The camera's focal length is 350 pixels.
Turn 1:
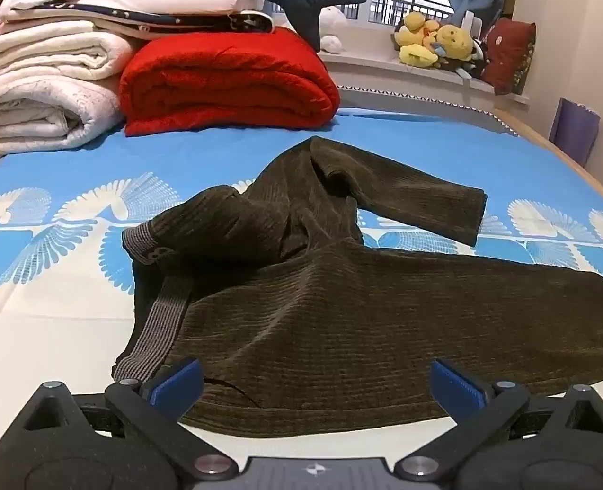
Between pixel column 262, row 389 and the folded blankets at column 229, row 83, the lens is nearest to pixel column 262, row 389.
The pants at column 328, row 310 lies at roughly 38.5cm from the camera.
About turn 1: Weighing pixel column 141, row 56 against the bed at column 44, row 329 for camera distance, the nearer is the bed at column 44, row 329.
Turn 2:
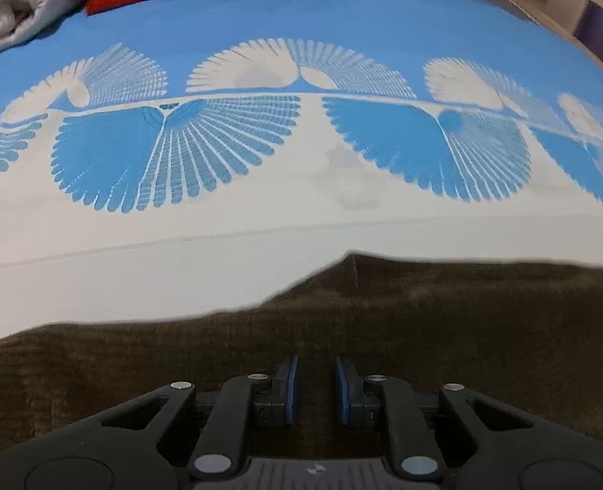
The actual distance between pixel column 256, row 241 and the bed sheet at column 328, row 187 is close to 8.2cm.
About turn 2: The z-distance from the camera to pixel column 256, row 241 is 25.9cm.
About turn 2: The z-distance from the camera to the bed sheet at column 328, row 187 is 29.6cm.
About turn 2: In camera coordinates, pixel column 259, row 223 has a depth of 26.8cm.
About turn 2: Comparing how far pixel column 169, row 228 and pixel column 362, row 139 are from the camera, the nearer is pixel column 169, row 228.
